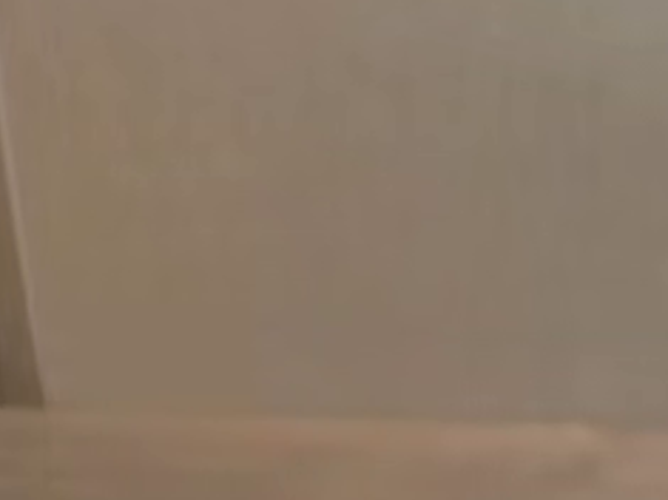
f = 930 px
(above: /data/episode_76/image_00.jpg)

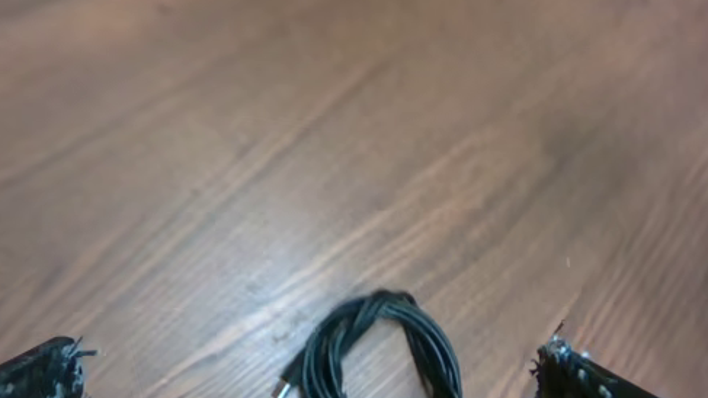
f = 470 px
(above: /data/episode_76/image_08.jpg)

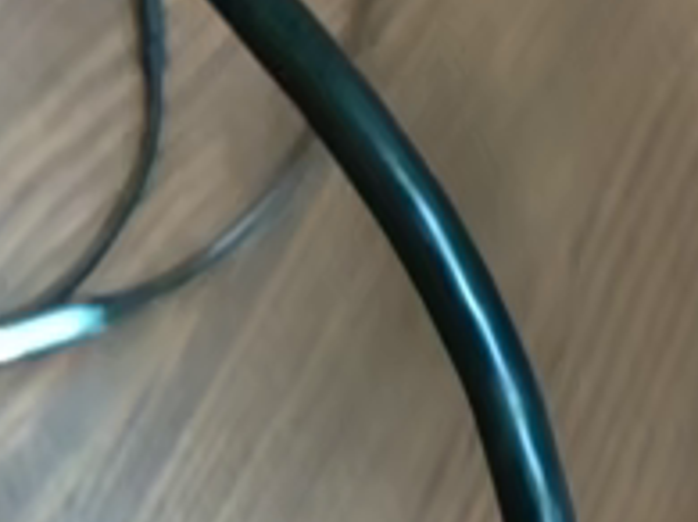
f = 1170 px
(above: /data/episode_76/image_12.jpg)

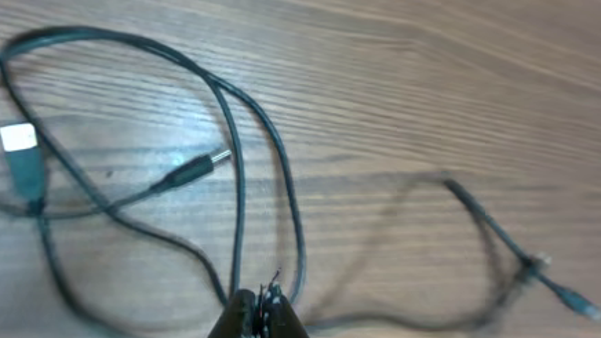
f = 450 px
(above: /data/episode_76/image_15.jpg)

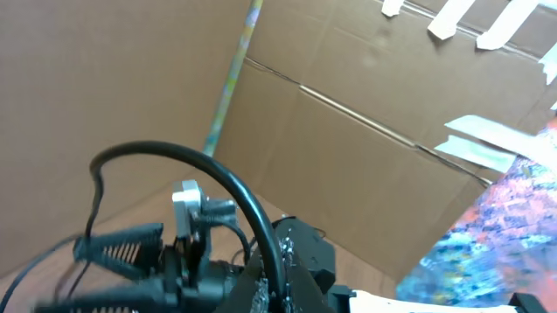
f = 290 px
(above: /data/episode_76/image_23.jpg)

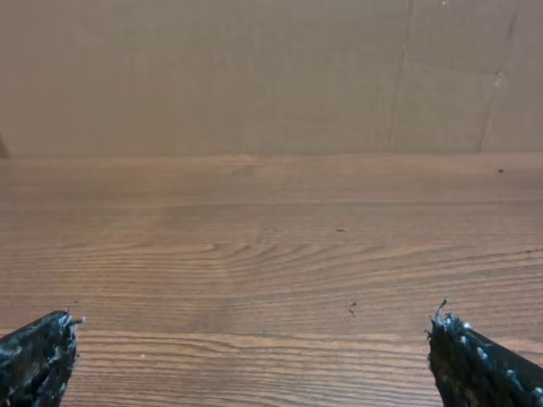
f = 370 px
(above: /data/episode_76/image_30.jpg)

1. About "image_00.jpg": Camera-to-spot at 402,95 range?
622 mm.
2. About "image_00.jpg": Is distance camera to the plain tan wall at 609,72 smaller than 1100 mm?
yes
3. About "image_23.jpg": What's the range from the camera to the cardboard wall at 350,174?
Roughly 926 mm.
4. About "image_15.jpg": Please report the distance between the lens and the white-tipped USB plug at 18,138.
Somewhere near 229 mm.
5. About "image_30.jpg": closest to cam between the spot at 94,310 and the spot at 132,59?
The spot at 94,310 is in front.
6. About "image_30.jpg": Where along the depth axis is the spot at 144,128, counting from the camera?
The depth is 616 mm.
